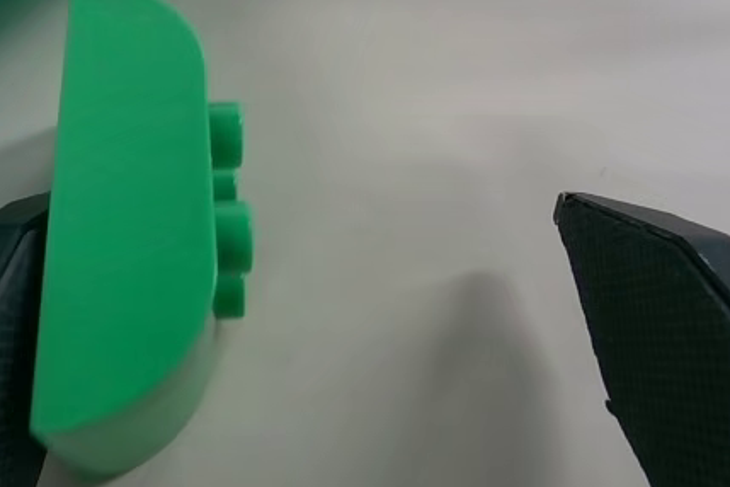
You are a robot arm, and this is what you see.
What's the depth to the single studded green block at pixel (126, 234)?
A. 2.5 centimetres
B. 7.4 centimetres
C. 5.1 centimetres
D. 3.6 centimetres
B
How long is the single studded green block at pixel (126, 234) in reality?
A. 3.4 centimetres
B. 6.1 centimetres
B
